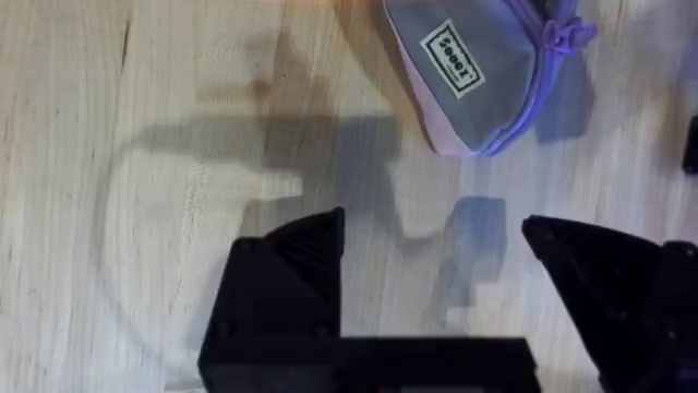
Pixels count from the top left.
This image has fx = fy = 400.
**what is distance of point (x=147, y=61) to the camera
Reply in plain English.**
The distance from the camera to point (x=147, y=61) is 24.8 centimeters.

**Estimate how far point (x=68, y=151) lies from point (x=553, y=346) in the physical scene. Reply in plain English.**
The vector from point (x=553, y=346) to point (x=68, y=151) has a length of 35.9 centimeters.

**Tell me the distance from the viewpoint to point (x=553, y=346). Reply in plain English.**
The camera is separated from point (x=553, y=346) by 29.9 centimeters.

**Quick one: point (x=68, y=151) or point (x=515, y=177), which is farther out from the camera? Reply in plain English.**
Out of point (x=515, y=177) and point (x=68, y=151), the one further from the camera is point (x=515, y=177).

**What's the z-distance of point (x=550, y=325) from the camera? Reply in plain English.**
Point (x=550, y=325) appears at a camera distance of 29.8 centimeters.

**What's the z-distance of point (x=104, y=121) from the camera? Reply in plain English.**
The distance between the lens and point (x=104, y=121) is 24.5 centimeters.

